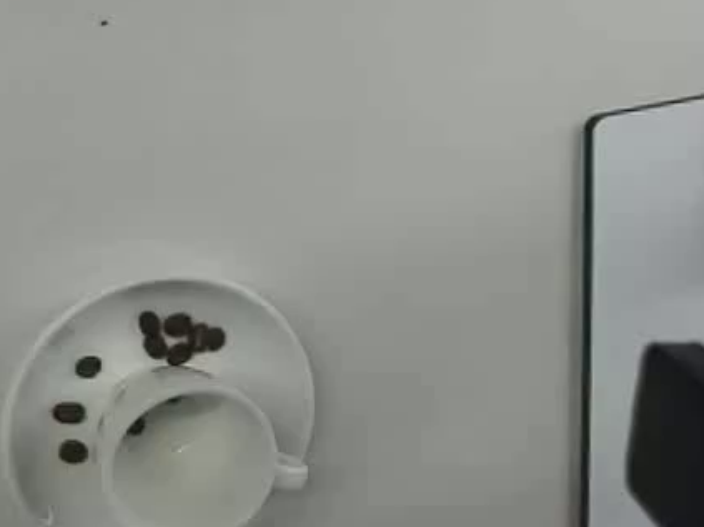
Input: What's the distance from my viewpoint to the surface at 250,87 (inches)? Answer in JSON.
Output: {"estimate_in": 17.4}
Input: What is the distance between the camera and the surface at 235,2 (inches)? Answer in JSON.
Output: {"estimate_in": 16.9}
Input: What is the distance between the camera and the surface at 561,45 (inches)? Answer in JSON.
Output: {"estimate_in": 19.1}
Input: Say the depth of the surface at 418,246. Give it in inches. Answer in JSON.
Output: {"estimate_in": 19.3}
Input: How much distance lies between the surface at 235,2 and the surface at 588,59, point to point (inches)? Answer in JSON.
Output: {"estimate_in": 5.6}
